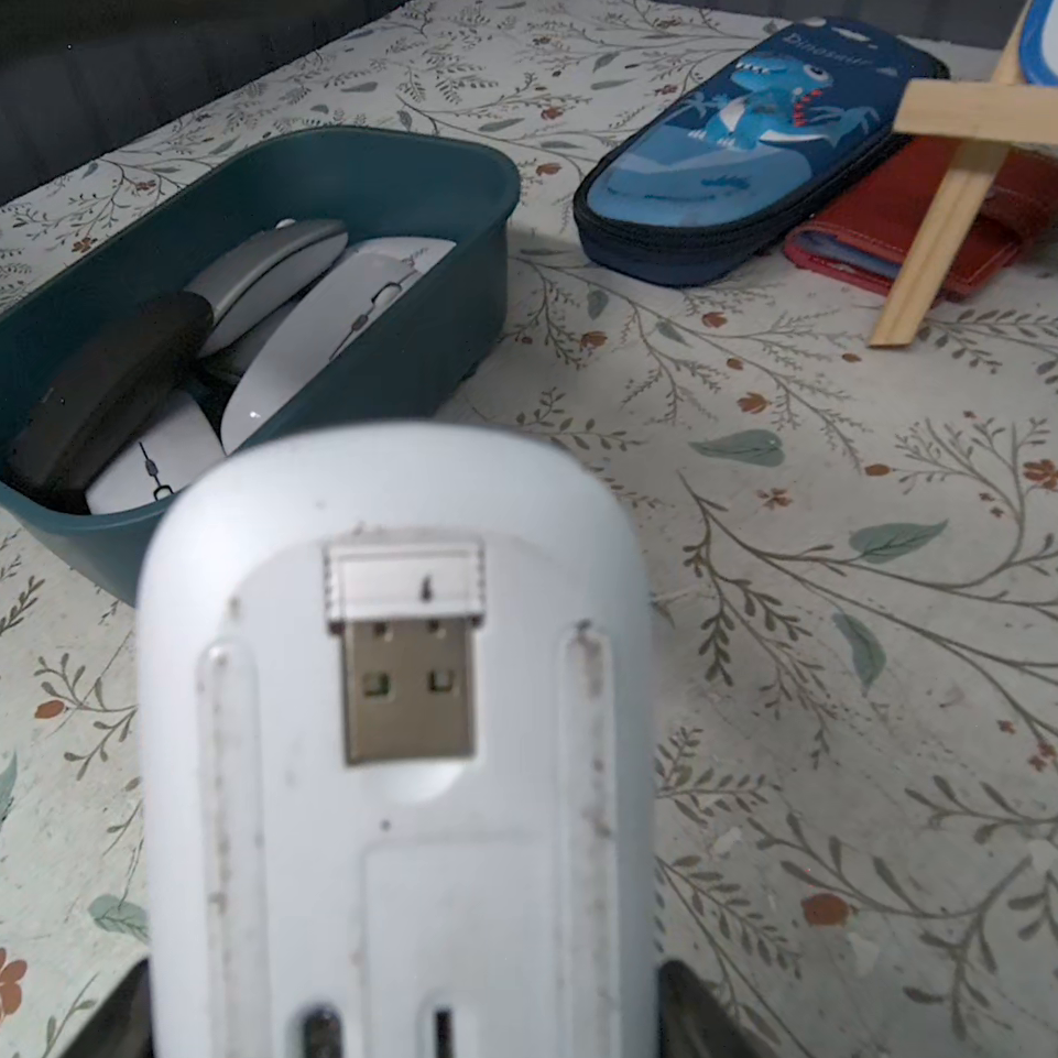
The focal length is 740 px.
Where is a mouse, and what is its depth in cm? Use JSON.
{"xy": [404, 903], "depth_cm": 6.5}
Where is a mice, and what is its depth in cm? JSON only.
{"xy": [326, 325], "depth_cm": 29.7}
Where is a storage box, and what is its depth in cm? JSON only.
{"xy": [404, 177], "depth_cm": 35.0}
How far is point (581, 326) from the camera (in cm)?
35.1
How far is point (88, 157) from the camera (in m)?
0.616
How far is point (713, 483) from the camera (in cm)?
27.8
